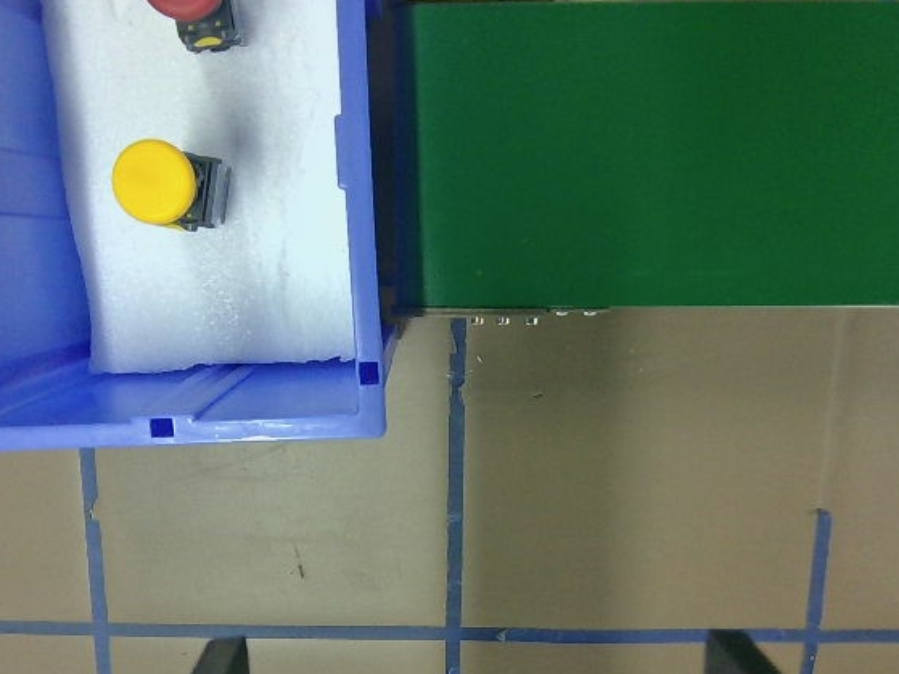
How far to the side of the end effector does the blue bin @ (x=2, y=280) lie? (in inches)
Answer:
8.6 in left
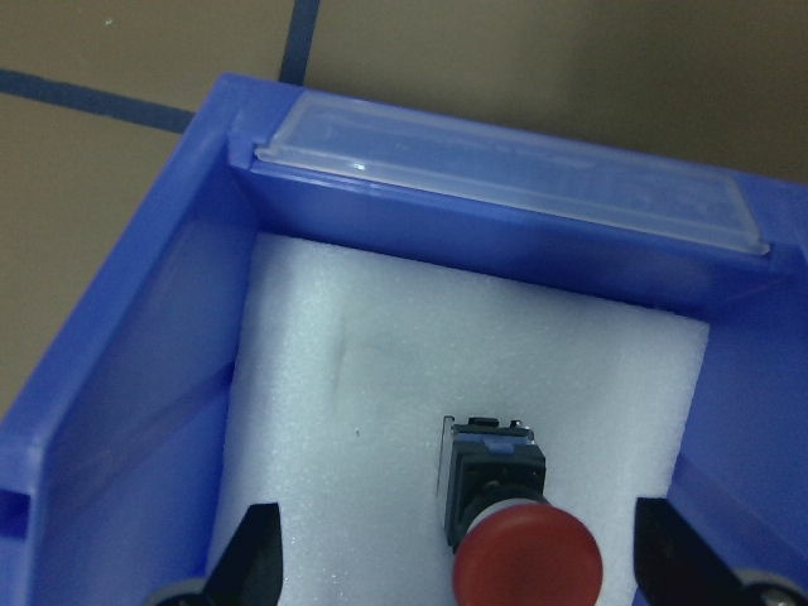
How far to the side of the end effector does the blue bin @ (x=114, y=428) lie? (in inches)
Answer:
3.3 in left
